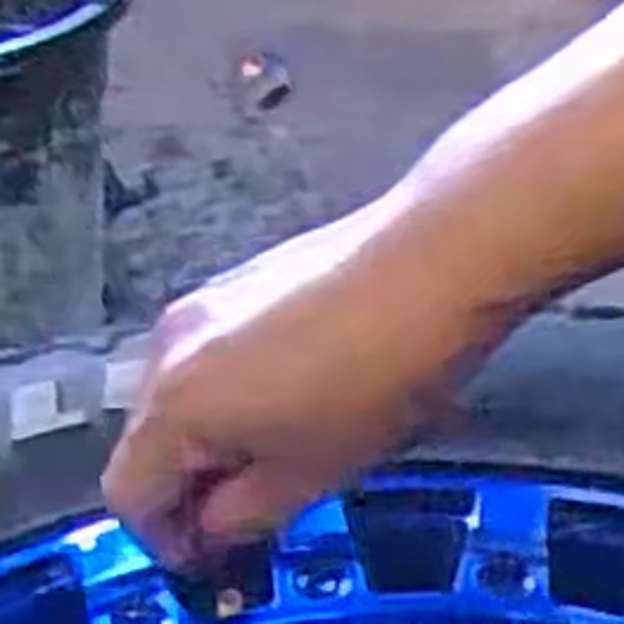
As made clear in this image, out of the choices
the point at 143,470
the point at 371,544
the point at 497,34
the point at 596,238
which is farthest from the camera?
the point at 497,34

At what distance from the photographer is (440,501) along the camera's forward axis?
52.9 cm

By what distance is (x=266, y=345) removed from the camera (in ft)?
1.44

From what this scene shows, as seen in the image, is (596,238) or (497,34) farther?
(497,34)

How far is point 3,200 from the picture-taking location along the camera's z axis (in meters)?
0.95

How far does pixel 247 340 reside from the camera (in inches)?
17.37

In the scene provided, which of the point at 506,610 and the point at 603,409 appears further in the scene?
the point at 603,409

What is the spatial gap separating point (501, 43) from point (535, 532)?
1.14 m

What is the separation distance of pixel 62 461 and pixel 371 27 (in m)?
1.22

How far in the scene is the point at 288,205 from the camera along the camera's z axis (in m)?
1.24

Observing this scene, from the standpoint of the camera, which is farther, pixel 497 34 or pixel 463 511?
pixel 497 34

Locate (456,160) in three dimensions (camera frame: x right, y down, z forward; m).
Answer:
(0.040, -0.042, 0.435)

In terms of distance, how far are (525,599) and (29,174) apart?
54.9cm

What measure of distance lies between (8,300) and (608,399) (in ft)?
1.65

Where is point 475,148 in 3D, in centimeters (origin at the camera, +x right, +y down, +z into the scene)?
(4.5, -4.5, 43.2)

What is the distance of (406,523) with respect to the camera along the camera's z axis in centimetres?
52.3

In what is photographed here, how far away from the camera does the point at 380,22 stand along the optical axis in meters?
1.70

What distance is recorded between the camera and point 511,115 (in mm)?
429

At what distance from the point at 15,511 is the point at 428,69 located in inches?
43.65

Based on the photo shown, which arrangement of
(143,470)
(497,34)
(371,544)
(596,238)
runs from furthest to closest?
(497,34) → (371,544) → (143,470) → (596,238)

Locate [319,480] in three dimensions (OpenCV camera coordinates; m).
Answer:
(0.002, 0.049, 0.454)

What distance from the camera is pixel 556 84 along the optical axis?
1.395 feet

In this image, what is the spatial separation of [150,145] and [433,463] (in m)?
0.83
